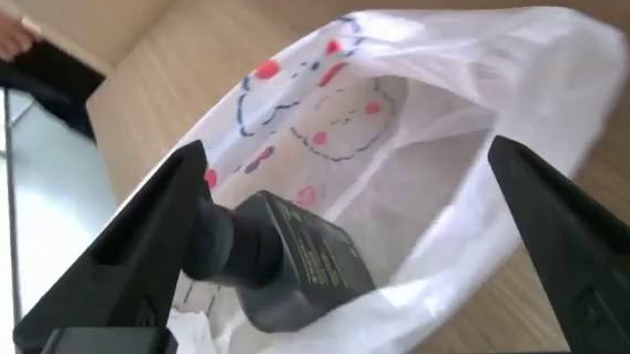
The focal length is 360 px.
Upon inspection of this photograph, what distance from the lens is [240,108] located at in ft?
0.710

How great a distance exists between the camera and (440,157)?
24.5cm

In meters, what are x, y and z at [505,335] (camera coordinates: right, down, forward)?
(0.104, 0.086, 0.198)

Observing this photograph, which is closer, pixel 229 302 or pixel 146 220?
pixel 146 220

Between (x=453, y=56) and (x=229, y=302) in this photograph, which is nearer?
(x=453, y=56)

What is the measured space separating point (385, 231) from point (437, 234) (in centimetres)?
9.4

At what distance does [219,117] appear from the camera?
0.710 ft

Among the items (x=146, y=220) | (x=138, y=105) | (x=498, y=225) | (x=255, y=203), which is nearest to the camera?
(x=146, y=220)

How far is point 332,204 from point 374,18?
133 millimetres

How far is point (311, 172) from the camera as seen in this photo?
288 millimetres

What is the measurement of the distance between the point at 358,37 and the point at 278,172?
0.428 feet

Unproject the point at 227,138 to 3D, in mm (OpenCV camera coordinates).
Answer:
(-53, -24, 219)

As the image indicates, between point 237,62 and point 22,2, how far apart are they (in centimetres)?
30.8

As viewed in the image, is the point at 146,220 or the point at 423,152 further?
the point at 423,152

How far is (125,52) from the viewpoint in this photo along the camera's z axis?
0.551 meters

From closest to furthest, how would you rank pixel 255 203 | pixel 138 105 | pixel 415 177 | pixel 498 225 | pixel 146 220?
pixel 146 220 < pixel 498 225 < pixel 255 203 < pixel 415 177 < pixel 138 105

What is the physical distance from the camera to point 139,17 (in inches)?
20.68

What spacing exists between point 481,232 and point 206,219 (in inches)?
4.16

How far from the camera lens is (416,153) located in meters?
0.254

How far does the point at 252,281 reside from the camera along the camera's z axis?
0.502 feet

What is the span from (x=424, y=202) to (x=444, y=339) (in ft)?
0.269

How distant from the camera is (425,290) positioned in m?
0.149

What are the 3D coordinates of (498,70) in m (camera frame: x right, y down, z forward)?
(0.090, -0.052, 0.175)
